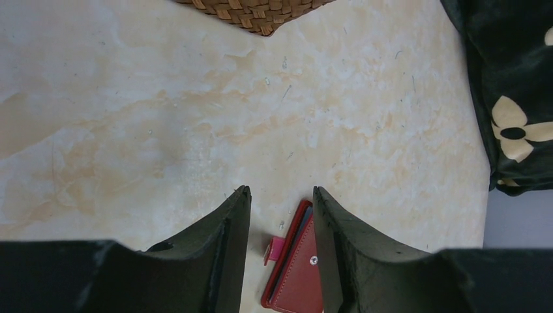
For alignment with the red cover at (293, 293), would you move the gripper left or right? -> right
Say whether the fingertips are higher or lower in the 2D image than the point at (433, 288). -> higher
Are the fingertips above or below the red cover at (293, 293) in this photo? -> above
